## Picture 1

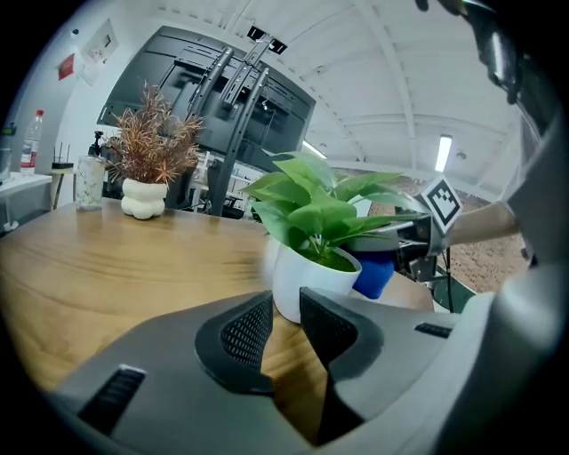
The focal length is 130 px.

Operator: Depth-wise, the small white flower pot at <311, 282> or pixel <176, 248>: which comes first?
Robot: the small white flower pot at <311, 282>
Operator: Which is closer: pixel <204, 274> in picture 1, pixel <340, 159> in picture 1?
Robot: pixel <204, 274> in picture 1
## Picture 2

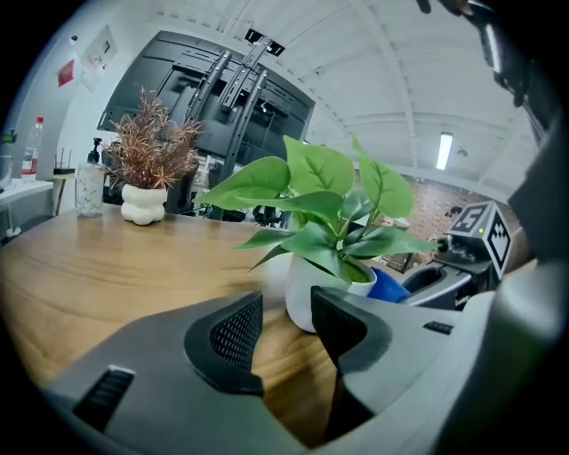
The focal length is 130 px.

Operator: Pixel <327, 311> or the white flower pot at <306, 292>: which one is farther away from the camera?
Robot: the white flower pot at <306, 292>
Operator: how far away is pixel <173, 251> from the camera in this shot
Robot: 18.7 cm
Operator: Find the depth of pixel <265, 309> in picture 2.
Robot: 14.7 cm
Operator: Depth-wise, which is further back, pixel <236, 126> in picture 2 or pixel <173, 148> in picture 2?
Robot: pixel <236, 126> in picture 2
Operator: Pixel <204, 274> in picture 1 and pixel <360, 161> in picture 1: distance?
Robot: 463.5 cm
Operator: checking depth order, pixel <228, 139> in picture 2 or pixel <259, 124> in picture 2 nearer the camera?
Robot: pixel <228, 139> in picture 2
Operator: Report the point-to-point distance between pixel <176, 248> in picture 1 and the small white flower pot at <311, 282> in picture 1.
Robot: 21.5 cm
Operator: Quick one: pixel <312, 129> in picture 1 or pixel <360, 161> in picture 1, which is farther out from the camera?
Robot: pixel <360, 161> in picture 1
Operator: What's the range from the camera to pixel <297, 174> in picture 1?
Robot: 13.0 cm
